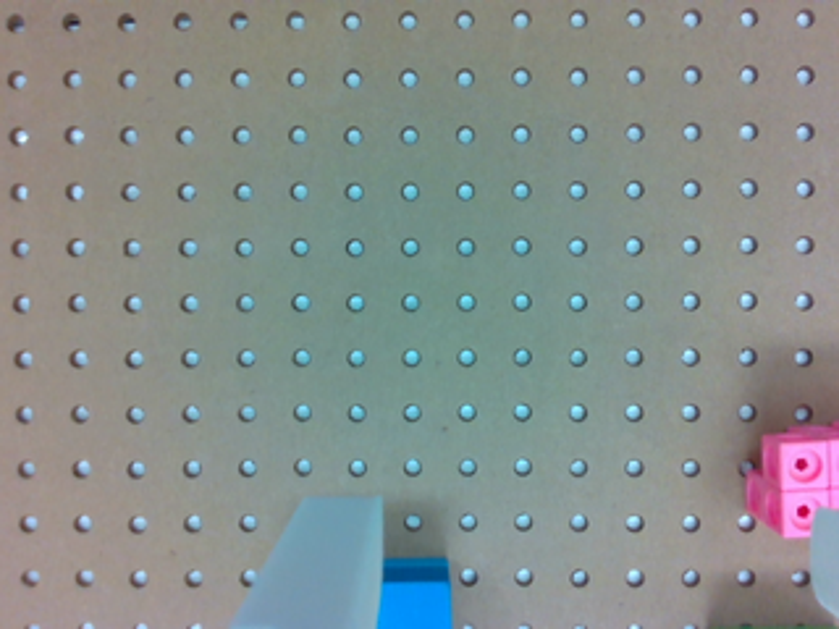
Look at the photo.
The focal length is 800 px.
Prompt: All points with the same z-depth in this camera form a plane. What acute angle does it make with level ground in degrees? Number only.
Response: 2

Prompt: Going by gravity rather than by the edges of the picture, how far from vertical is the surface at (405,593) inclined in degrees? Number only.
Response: 90

